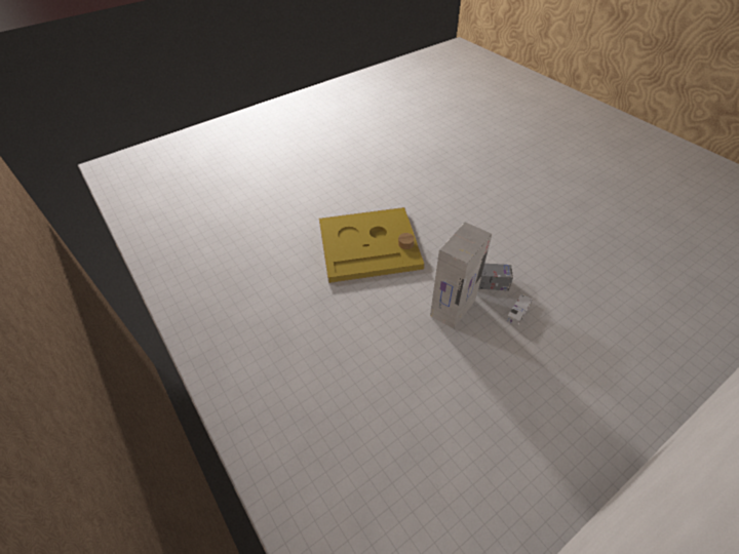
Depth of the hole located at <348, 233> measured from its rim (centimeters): 0.4 centimetres
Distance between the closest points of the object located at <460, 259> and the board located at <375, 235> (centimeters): 6.4 centimetres
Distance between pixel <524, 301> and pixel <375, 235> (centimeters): 29.8 centimetres
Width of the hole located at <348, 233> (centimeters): 4.1 centimetres
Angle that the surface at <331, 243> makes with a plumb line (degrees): 90 deg
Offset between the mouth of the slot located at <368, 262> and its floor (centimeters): 0.4 centimetres
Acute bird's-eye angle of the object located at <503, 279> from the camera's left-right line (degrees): 6 deg
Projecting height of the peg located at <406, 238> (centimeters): 1.4 centimetres
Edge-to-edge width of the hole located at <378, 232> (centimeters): 3.3 centimetres
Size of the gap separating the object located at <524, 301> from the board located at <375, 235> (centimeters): 16.7 centimetres
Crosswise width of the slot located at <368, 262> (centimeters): 2.7 centimetres
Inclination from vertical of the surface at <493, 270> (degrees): 89 deg
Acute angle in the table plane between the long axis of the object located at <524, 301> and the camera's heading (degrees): 37 deg
